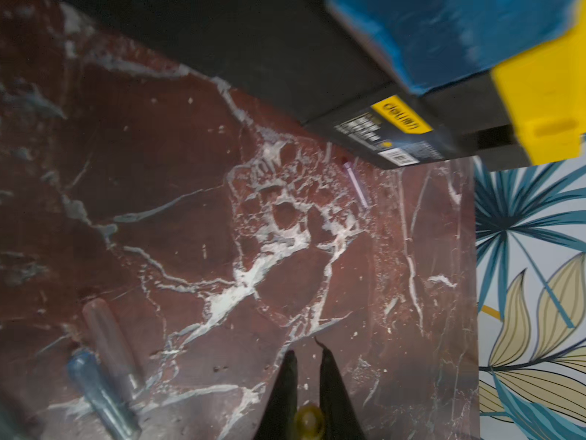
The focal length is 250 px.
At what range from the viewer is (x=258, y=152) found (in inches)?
7.10

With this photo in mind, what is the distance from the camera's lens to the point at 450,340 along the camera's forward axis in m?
0.40

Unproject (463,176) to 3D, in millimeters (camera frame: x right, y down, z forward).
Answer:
(341, -82, 474)

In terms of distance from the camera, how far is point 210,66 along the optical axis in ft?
0.46

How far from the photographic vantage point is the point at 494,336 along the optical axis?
0.53m

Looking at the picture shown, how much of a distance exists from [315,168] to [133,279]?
149 mm

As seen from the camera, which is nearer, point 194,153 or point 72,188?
point 72,188

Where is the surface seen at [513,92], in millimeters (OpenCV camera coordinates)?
(98, -53, 104)

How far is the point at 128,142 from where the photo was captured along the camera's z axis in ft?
0.43

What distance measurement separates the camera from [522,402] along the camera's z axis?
48.5cm

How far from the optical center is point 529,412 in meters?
0.48

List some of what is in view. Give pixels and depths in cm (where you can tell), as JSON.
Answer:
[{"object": "protective cover", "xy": [107, 342], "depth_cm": 12.4}, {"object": "toolbox", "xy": [552, 75], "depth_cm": 9.2}, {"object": "yellowish cap", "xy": [308, 420]}]

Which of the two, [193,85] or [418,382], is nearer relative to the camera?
[193,85]

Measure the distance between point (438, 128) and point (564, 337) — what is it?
1.864 ft

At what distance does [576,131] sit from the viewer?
5.14 inches

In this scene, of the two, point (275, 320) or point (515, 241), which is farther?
point (515, 241)

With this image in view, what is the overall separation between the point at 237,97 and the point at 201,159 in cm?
4.9

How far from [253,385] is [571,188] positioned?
2.134 ft
